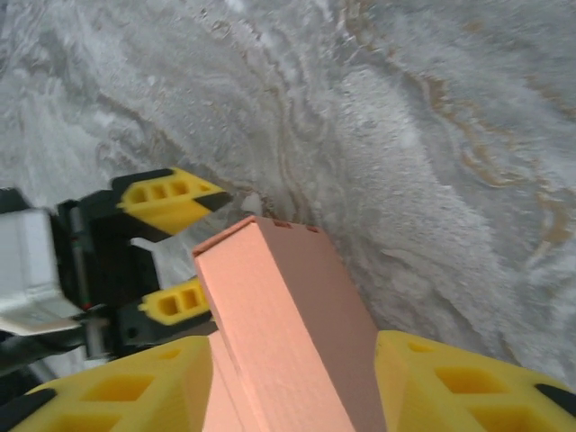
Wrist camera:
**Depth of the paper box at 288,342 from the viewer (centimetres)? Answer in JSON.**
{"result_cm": 14.8}

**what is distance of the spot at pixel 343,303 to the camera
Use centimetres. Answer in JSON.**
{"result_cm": 19.7}

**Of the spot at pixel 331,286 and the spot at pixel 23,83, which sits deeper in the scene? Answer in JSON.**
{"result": "spot at pixel 23,83"}

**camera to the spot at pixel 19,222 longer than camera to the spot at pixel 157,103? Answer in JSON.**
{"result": false}

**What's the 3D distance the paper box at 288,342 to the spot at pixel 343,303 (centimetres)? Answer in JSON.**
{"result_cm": 5.9}

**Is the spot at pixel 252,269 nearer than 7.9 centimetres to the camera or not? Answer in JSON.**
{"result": false}

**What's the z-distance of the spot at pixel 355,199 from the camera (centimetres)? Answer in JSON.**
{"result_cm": 24.2}

